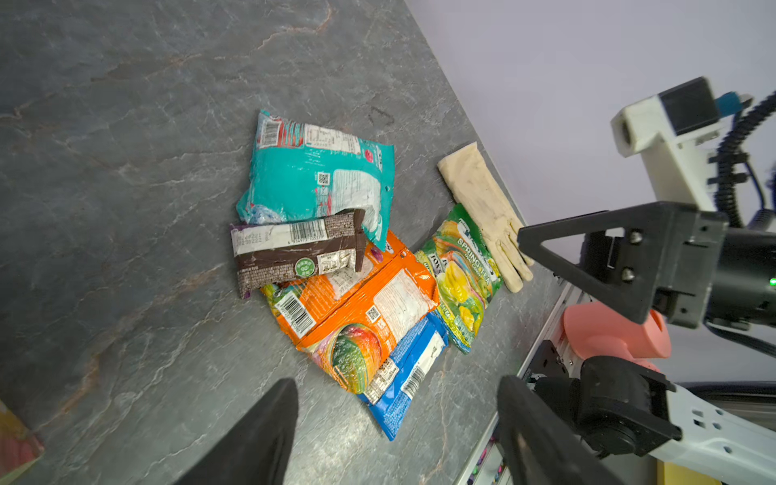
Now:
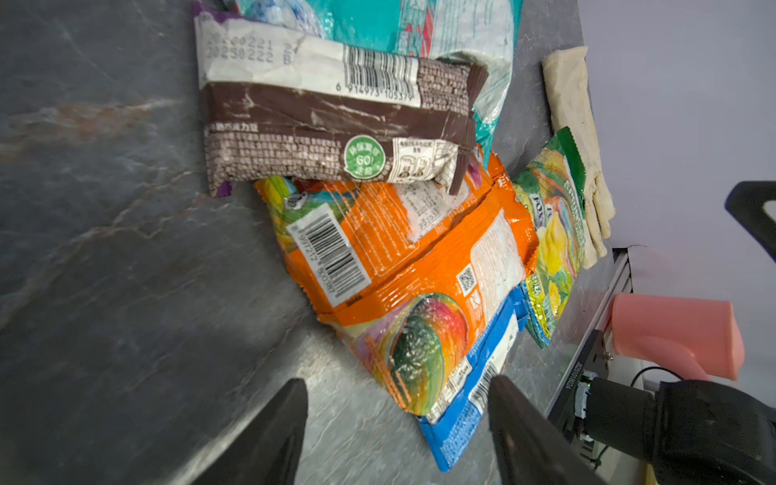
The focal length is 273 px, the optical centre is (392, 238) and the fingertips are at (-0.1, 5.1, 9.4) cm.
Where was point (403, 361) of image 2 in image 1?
[339, 361]
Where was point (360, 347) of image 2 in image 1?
[316, 357]
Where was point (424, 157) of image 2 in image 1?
[334, 259]
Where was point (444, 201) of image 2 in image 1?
[357, 275]
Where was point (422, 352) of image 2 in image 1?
[349, 355]
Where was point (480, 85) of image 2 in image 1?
[362, 217]
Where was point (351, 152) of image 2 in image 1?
[298, 266]
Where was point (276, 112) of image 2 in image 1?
[264, 259]
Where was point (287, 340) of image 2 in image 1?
[282, 362]
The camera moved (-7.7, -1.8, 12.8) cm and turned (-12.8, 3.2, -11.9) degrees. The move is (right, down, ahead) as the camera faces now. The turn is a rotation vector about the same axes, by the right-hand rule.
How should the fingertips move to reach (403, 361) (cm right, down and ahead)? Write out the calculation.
Same point in image 1: (339, 361)
Lens distortion: small
With the camera's turn undone = (339, 361) rotated by (12.8, -3.2, 11.9) degrees = (310, 281)
Shift in x = 310 - 403 = -93 px
Pixels from centre = 310 - 392 = -82 px
Depth = (focal length × move right - pixels from centre × move ahead) / shift = (273 × (-7.7) - (-82) × 12.8) / (-93) = (-2102.1 - (-1049.6)) / (-93) = -1052.5 / (-93) = 11.3 cm
Right of the camera ≈ 0.4 cm
Down from the camera ≈ 4.7 cm
Offset = (right, down, depth) - fingertips = (0.4, 4.7, 11.3) - (-0.1, 5.1, 9.4) = (0.5, -0.4, 1.9) cm
Between the fingers? no
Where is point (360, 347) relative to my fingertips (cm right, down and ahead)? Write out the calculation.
Same point in image 1: (316, 357)
Lens distortion: small, but non-square pixels can throw off triangulation
Estimated depth ≈ 11.4 cm
Right of the camera ≈ -1.3 cm
Down from the camera ≈ 4.3 cm
Offset = (right, down, depth) - fingertips = (-1.3, 4.3, 11.4) - (-0.1, 5.1, 9.4) = (-1.2, -0.8, 2.0) cm
Between the fingers? no
